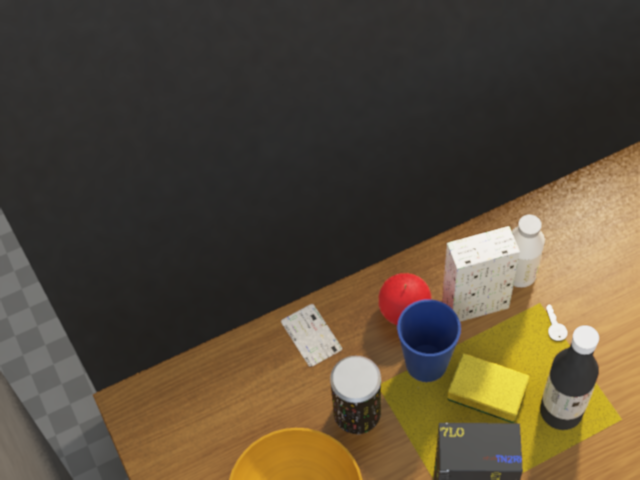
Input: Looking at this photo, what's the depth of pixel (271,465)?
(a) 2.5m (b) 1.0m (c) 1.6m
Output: c
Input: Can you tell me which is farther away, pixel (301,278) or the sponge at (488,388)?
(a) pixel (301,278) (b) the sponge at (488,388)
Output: a
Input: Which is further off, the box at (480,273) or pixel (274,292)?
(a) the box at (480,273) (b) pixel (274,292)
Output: b
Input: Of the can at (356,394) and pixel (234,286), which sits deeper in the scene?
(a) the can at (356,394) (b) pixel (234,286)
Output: b
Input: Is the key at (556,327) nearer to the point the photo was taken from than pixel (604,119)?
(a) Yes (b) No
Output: a
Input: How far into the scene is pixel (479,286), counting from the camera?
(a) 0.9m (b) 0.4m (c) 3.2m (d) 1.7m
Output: d
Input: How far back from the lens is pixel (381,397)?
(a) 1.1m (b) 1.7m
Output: b
